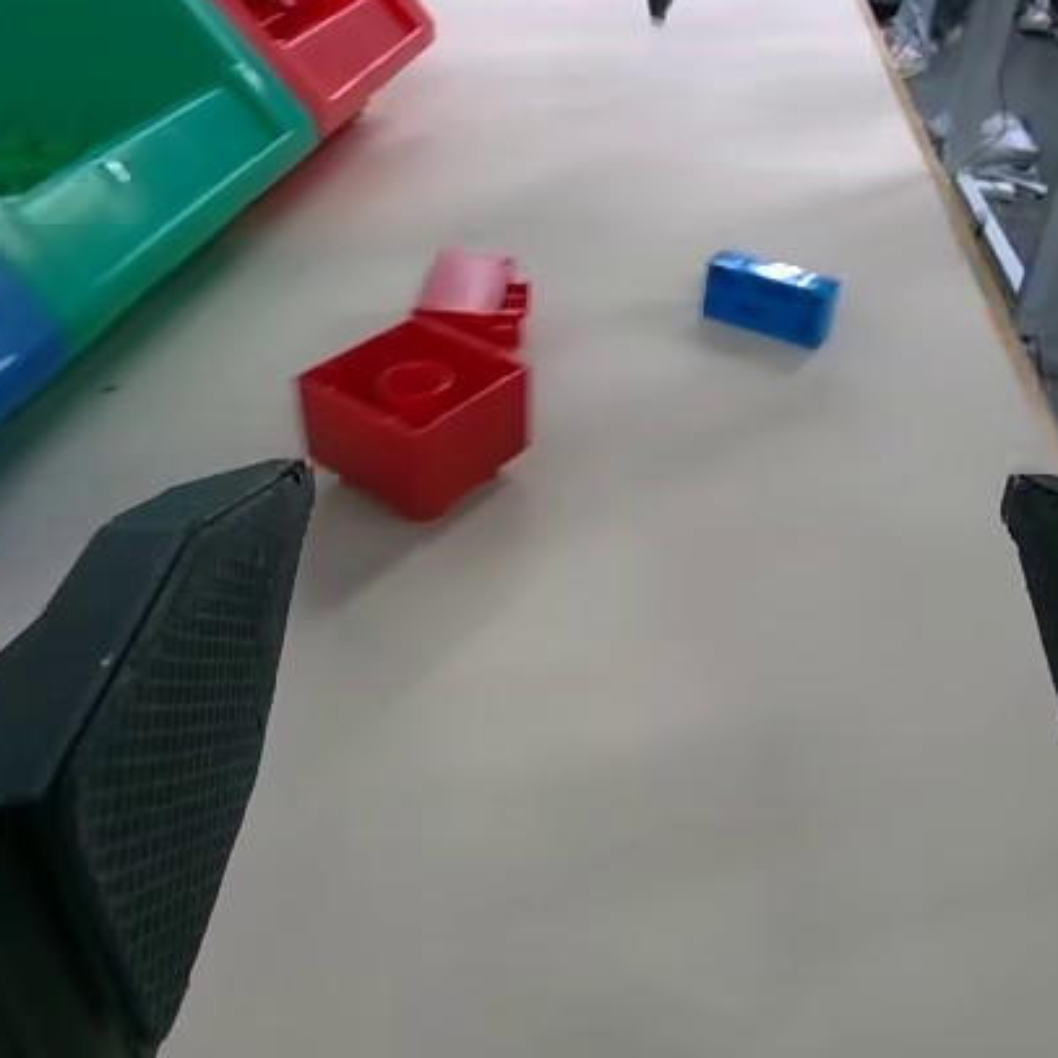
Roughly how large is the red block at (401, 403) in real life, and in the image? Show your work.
True span ≈ 3.9 cm
Edges: (328, 360), (501, 462)
Apparent span = sqrt((501 - 328)^2 + (462 - 360)^2) = 201 px
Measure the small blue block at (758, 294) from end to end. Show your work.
True span ≈ 3.3 cm
Edges: (707, 280), (832, 316)
Apparent span = sqrt((832 - 707)^2 + (316 - 280)^2) = 130 px
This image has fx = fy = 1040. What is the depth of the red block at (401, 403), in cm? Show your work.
Depth = focal length * true span / apparent span = 1040 * 3.9 / 201 = 20.2 cm
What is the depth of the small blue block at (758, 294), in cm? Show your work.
Depth = focal length * true span / apparent span = 1040 * 3.3 / 130 = 26.4 cm
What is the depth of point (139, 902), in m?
0.06
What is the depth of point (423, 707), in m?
0.16
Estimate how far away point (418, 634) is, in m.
0.17
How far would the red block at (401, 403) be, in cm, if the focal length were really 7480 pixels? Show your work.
Depth = focal length * true span / apparent span = 7480 * 3.9 / 201 = 145.1 cm
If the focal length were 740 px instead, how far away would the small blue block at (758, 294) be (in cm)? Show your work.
Depth = focal length * true span / apparent span = 740 * 3.3 / 130 = 18.8 cm
